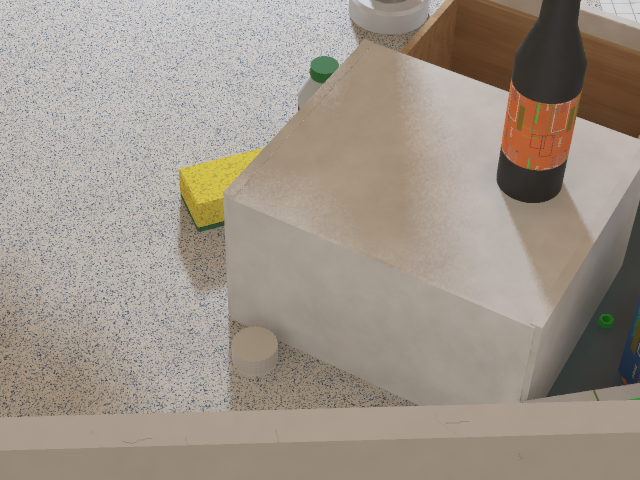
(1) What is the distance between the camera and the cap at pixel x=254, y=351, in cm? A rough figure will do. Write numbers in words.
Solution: one hundred twenty-five centimetres
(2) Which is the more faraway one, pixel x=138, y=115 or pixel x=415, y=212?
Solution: pixel x=138, y=115
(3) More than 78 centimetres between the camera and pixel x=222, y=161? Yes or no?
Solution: yes
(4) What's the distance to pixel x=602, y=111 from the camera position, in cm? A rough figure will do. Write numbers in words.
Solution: one hundred forty-eight centimetres
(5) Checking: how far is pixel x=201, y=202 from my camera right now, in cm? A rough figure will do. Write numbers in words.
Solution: one hundred thirty-six centimetres
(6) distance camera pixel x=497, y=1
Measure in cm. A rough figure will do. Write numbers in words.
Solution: one hundred forty-seven centimetres
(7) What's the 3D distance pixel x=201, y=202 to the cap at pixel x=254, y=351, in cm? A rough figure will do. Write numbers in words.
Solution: nineteen centimetres
